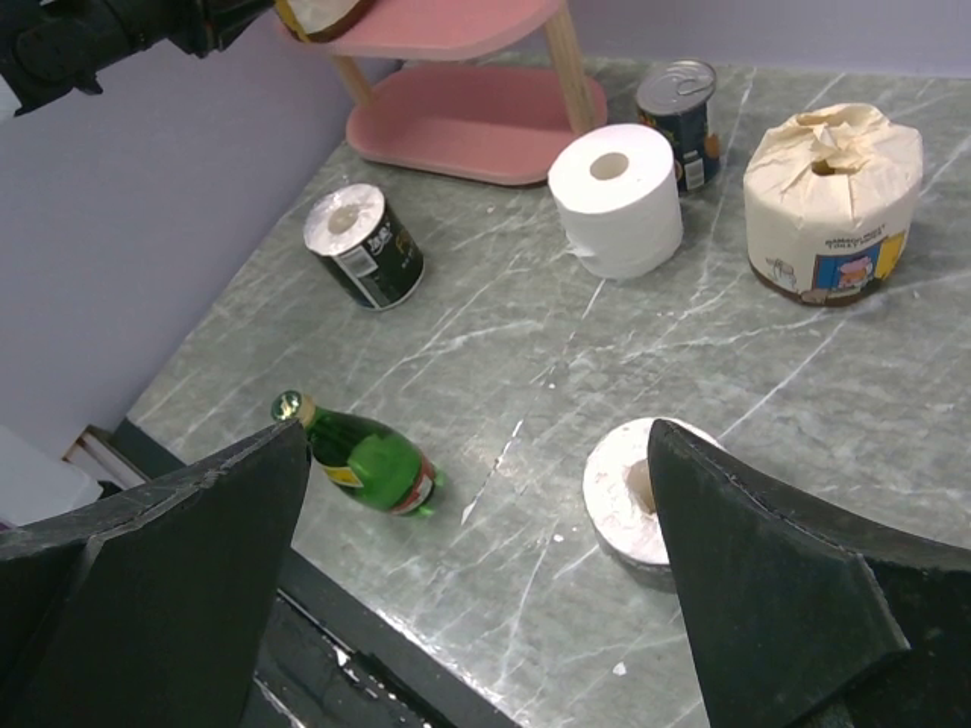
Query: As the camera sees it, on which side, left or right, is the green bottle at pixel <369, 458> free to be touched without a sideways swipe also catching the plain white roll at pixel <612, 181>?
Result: left
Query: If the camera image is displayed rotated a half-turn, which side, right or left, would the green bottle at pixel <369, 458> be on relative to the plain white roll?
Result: right
